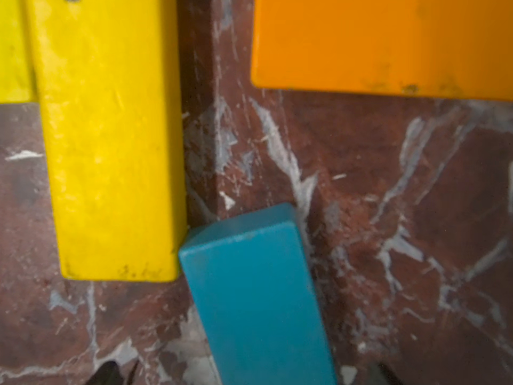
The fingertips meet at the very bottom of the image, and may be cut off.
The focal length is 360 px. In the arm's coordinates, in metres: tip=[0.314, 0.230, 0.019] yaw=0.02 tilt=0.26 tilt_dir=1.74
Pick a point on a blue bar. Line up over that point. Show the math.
Blue bar: at (250, 269)
Going straight down, the gripper lands at: (241, 376)
Offset right in the image ≈ 0.003 m
Offset up in the image ≈ 0.031 m
Image right, in the arm's axes = (cos(yaw), sin(yaw)) = (cos(0.02), sin(0.02)) = (1.000, 0.020)
Image up, in the arm's axes = (-sin(yaw), cos(yaw)) = (-0.020, 1.000)
Move = offset right × image right + offset up × image up = 0.003 × (1.000, 0.020) + 0.031 × (-0.020, 1.000) = (0.002, 0.031) m
Target = tip + move = (0.314, 0.230) + (0.002, 0.031) = (0.316, 0.261) m
Distance to move = √(0.002² + 0.031²) = 0.031 m
Lined up already (within 0.02 m)? 0.031 ≥ 0.02, so no
